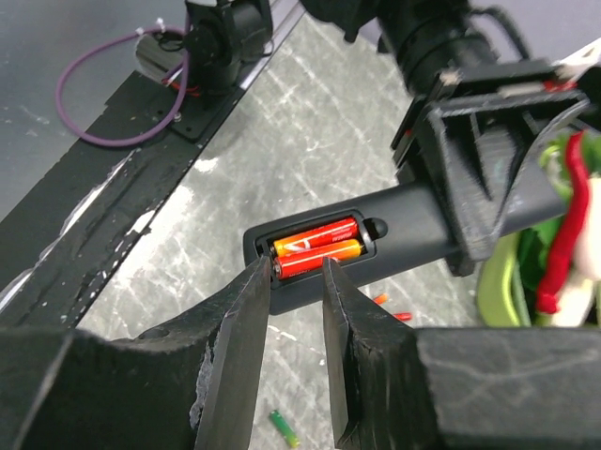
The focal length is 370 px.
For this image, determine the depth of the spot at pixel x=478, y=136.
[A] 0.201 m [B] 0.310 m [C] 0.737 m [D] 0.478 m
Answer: A
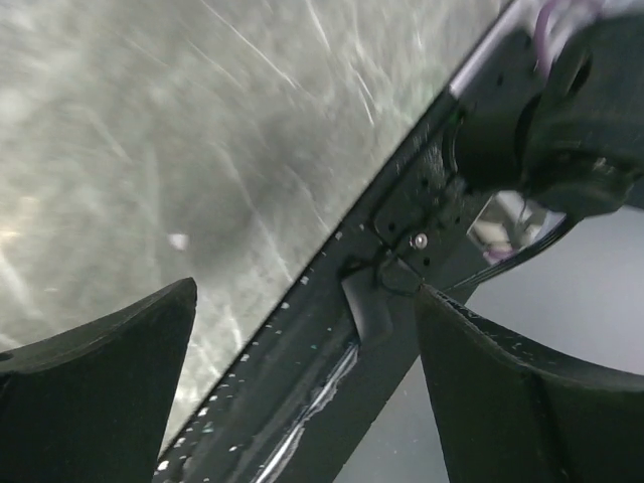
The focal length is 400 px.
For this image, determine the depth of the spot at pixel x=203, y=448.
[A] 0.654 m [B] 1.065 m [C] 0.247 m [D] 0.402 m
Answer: C
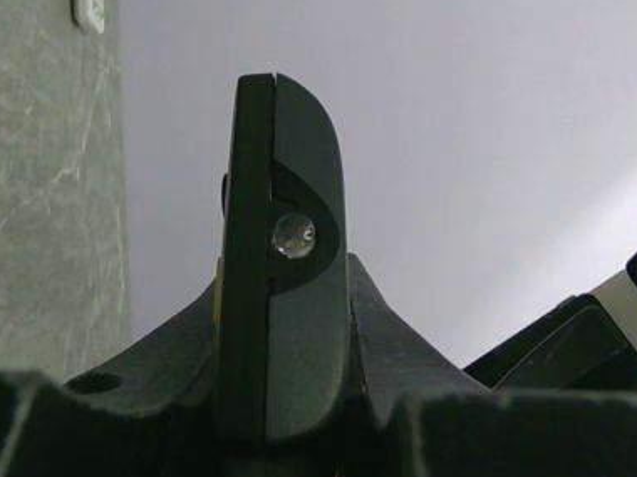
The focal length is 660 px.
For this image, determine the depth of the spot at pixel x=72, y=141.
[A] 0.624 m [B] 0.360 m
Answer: A
